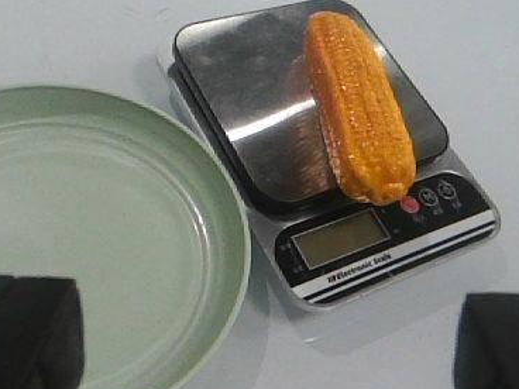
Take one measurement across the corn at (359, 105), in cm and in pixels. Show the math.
Actual span ≈ 4.2 cm
Opposite edges: (321, 115), (395, 97)
Span in pixels = √((395 - 321)² + (115 - 97)²) = 76 px
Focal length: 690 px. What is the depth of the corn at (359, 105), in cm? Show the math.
Distance = focal length × actual span / span in pixels = 690 × 4.2 / 76 = 38.1 cm
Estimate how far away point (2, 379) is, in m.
0.083
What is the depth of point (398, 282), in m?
0.401
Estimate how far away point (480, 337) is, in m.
0.098
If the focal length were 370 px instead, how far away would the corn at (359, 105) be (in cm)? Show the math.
Distance = focal length × actual span / span in pixels = 370 × 4.2 / 76 = 20.4 cm
